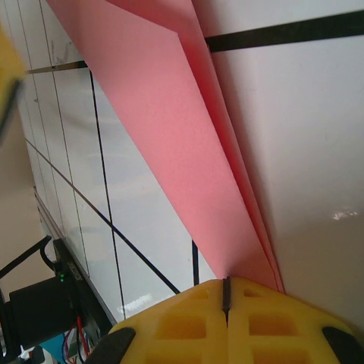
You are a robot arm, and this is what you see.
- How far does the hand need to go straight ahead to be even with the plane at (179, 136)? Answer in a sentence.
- Only counting the approach direction, the plane at (179, 136) is forward of the fingertip plane by 20mm.
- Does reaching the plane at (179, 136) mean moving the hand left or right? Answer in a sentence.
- The plane at (179, 136) lies to the gripper's left.
